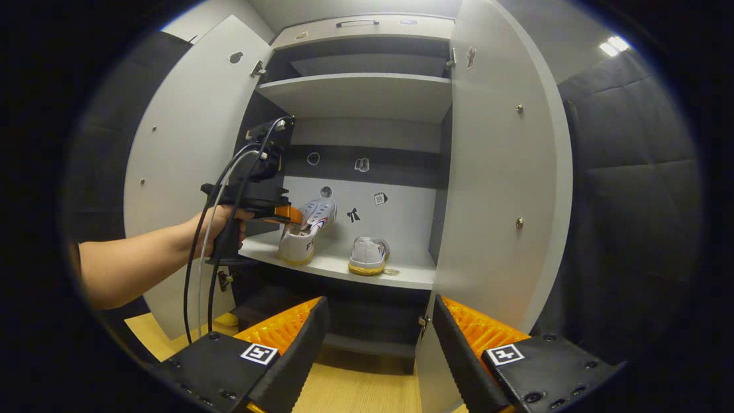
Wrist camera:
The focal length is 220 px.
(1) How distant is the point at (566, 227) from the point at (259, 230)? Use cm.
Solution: 65.4
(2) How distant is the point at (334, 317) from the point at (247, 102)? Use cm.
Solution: 63.2
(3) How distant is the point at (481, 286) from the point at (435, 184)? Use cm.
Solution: 48.3
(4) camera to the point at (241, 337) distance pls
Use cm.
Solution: 7.5
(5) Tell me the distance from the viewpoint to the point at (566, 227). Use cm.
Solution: 7.5
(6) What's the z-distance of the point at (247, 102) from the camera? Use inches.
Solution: 15.6
